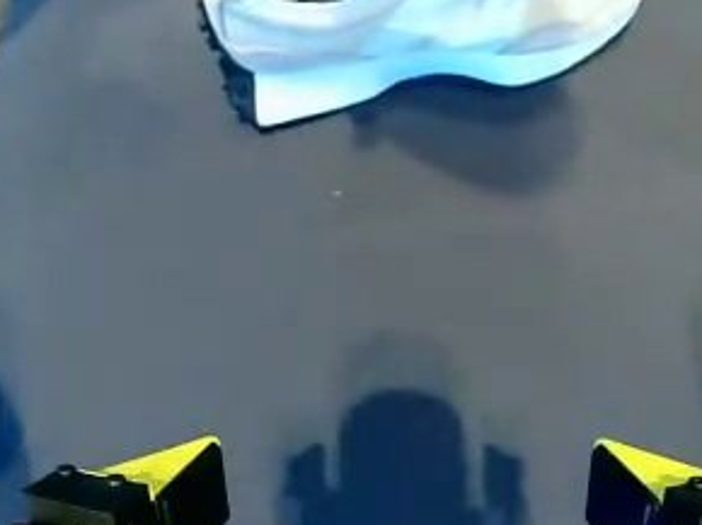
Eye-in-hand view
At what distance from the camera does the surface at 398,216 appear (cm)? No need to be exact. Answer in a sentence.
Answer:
From where the picture was taken, the surface at 398,216 is about 29 centimetres away.
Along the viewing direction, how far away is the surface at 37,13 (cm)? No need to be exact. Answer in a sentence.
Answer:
The camera sees the surface at 37,13 at a depth of 36 centimetres.
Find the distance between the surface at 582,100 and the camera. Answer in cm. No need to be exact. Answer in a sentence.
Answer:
Looking through the camera, the surface at 582,100 is about 29 centimetres away.
